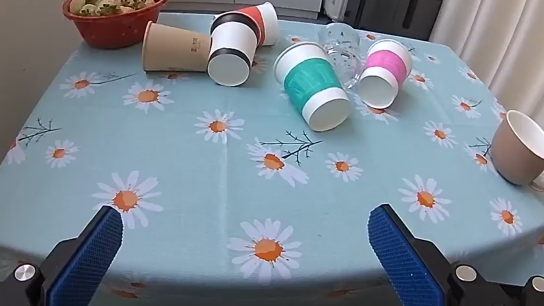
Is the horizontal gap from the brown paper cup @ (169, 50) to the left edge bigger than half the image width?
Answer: no
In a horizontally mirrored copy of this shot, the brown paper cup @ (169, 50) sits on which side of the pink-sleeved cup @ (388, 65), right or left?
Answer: right
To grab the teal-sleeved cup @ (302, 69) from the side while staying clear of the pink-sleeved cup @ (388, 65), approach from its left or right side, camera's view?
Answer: left
